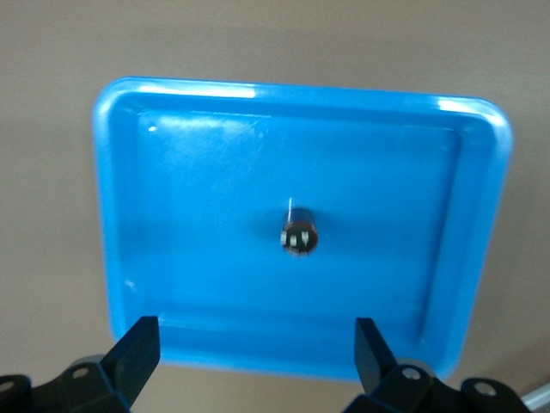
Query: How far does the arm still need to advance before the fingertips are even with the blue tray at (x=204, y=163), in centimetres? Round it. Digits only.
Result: 14
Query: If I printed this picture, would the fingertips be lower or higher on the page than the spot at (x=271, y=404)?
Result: higher
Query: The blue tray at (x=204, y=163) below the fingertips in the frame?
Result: no
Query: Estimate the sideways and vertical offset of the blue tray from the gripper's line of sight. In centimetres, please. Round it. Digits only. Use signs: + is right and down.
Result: -6, -9
